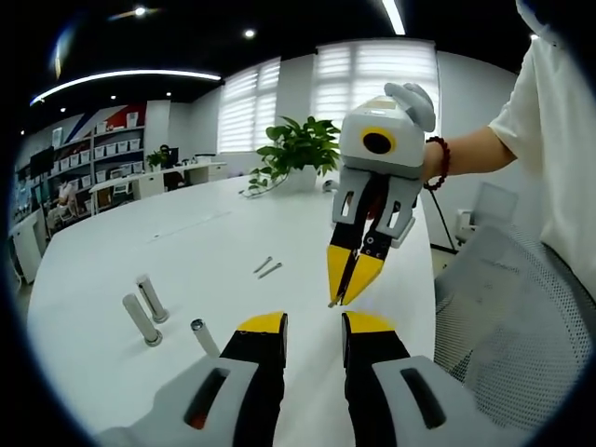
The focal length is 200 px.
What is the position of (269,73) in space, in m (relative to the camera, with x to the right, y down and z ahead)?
(-0.757, -2.767, 2.682)

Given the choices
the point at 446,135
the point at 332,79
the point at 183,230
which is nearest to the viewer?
the point at 183,230

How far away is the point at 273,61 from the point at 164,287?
388.4cm

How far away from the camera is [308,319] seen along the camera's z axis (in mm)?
222

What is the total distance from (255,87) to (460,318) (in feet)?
13.394

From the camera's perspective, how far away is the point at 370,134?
0.428ft

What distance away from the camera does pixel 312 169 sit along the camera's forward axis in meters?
0.873

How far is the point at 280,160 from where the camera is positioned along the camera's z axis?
809 mm

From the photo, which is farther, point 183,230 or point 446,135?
point 446,135

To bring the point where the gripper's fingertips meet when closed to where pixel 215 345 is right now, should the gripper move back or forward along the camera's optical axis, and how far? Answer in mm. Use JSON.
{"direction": "forward", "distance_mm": 25}

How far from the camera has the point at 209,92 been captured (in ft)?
11.778

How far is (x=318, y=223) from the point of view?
537mm

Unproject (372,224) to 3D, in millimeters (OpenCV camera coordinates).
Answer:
(52, -2, 164)

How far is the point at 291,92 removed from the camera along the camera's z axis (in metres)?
2.542

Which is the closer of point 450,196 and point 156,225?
point 156,225

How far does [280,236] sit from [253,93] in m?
3.726

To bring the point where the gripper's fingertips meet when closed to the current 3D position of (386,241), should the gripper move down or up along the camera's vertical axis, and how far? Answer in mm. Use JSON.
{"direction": "up", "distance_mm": 47}

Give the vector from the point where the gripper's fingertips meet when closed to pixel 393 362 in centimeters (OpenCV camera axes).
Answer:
(2.7, -0.8, -5.9)

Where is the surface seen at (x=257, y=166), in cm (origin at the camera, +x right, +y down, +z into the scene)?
(-95.9, -107.7, 327.8)

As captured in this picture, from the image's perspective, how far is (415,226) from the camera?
0.567m

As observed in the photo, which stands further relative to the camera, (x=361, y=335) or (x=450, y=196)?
(x=450, y=196)

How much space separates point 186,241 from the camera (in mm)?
379

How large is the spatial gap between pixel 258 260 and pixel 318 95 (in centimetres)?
284.5

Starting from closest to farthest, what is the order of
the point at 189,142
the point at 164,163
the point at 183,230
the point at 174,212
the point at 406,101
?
1. the point at 406,101
2. the point at 183,230
3. the point at 174,212
4. the point at 164,163
5. the point at 189,142

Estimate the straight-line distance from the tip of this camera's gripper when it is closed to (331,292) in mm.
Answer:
42

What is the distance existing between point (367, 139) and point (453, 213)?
2.430 m

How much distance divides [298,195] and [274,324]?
78.1cm
